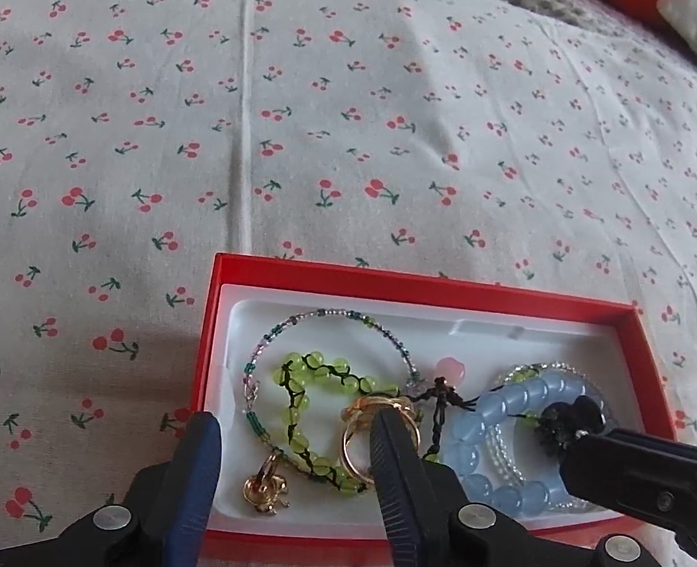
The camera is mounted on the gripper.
Looking through the camera, the spot at column 96, row 288 is about 194 mm away.
Relative to the camera, the red cardboard jewelry box at column 652, row 368 sits at a depth of 174 mm.
As far as I can tell, the spot at column 525, row 444 is 165 mm from the camera.
A straight line from the red cardboard jewelry box at column 652, row 368 to the spot at column 298, row 391 would be 146 mm long.
The distance between the lens and the spot at column 298, row 391 is 152 mm.
The spot at column 199, row 562 lies at roughly 146 mm from the camera.
